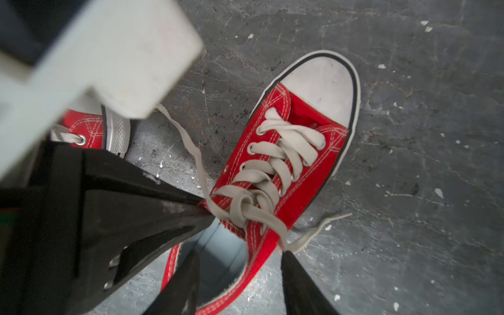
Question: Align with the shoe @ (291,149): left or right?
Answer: right

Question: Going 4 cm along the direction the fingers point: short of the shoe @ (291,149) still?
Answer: yes

